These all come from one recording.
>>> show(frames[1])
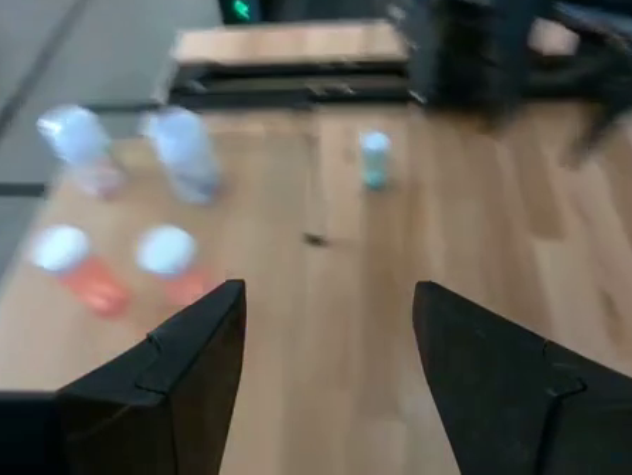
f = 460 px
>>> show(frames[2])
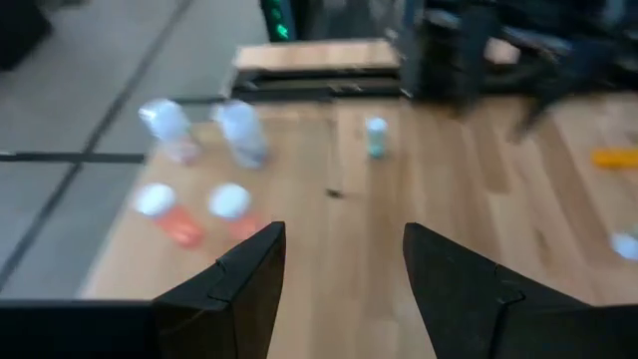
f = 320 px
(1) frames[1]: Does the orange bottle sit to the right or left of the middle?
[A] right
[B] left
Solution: [B]
